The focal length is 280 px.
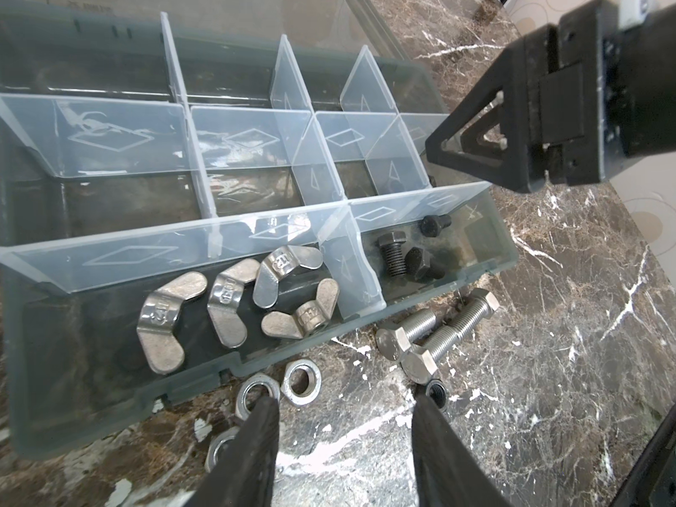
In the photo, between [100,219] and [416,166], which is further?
[416,166]

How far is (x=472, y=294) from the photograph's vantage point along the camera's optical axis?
24.9 centimetres

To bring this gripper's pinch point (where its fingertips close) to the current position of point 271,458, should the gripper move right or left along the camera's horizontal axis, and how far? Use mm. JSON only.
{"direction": "left", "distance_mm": 22}

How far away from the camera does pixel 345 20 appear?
1.099 feet

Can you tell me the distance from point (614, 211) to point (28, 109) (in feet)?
2.16

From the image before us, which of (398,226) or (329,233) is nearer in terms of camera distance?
(329,233)

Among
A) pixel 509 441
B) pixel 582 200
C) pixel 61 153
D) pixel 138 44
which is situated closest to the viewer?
pixel 61 153

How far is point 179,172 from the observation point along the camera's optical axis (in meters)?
0.20

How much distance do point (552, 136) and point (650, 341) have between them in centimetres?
41.7

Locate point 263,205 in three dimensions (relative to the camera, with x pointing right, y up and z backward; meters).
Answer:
(-0.055, 0.033, -0.212)

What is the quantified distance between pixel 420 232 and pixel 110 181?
0.769ft

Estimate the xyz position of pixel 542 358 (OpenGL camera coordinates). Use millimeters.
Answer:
(200, -95, -273)

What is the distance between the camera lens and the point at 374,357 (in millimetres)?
208

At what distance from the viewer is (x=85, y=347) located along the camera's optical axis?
0.15 metres

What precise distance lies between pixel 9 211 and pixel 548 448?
1.233 feet

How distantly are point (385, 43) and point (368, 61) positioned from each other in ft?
0.38

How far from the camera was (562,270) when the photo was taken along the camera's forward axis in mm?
336

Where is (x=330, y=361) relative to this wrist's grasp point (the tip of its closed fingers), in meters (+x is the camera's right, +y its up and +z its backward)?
(-0.006, -0.018, -0.100)

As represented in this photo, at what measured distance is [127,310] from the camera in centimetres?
15.9

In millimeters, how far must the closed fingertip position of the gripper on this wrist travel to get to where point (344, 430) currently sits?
104

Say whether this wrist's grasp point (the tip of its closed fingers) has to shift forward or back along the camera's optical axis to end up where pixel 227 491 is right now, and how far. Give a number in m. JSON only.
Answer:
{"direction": "back", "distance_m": 0.033}

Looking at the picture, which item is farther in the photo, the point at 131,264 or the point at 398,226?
the point at 398,226

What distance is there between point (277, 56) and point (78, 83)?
128 mm

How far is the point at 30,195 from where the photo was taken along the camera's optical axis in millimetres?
137

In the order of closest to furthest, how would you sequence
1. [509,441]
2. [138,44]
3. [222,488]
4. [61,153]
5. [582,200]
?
[222,488] → [61,153] → [138,44] → [509,441] → [582,200]

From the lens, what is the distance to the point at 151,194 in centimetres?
18.5

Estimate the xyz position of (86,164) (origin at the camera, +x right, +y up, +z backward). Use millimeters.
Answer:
(-142, 47, -165)
